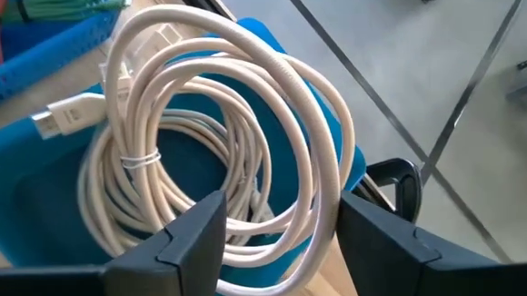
* **gripper lateral delta to the small blue basket at x=44, y=44:** 16 cm left
* **range to the small blue basket at x=44, y=44:** 20 cm
* **gripper line to the small blue basket at x=44, y=44, vertical (wrist cam):** 5 cm up
